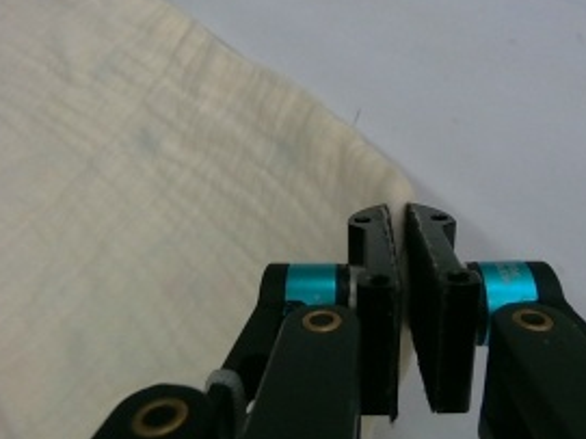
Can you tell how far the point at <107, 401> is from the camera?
153 millimeters
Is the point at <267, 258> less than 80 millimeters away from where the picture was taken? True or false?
false
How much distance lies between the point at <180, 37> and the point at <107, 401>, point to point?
155 millimeters
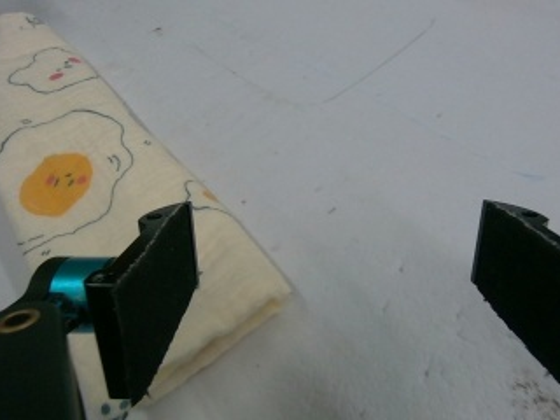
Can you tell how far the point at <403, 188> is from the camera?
183 millimeters
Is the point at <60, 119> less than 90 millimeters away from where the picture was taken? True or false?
false
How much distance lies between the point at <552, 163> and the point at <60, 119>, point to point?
254 millimeters
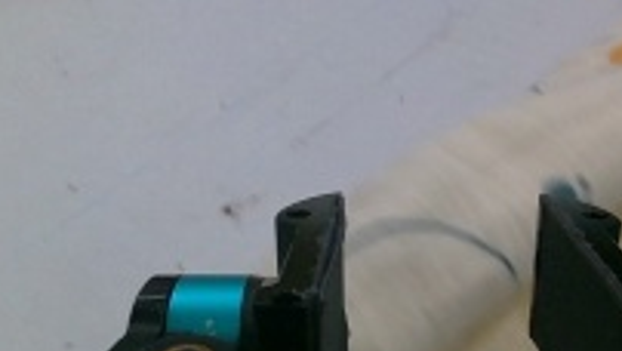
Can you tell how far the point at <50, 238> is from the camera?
226 millimeters
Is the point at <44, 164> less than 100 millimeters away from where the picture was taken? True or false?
false
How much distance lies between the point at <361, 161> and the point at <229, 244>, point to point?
59 millimeters
